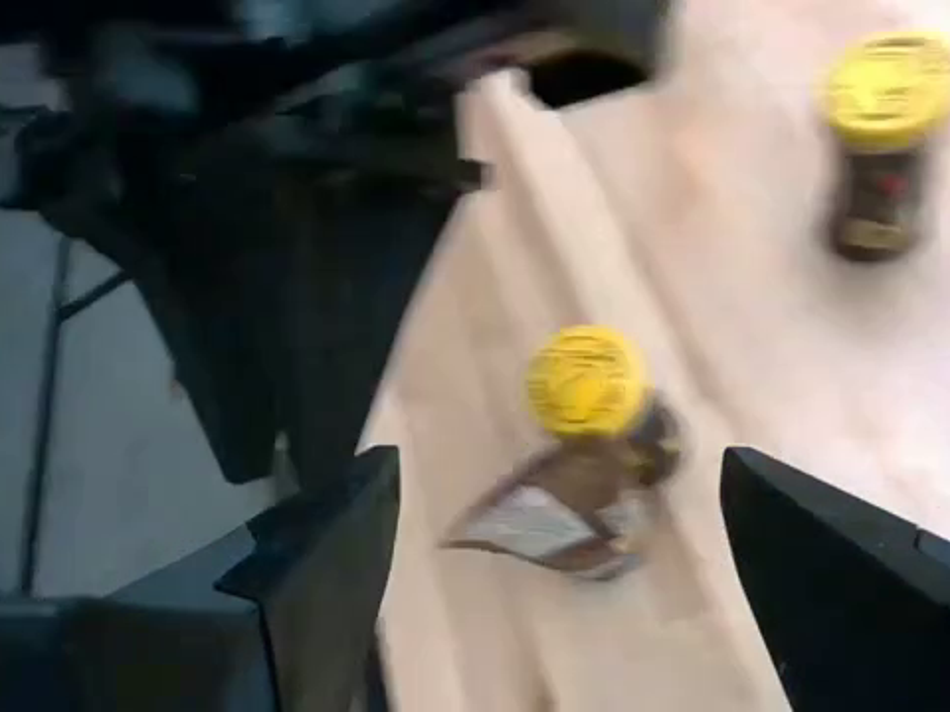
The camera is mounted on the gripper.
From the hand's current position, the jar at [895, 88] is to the right.
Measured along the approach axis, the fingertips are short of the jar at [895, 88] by 16.8 cm.
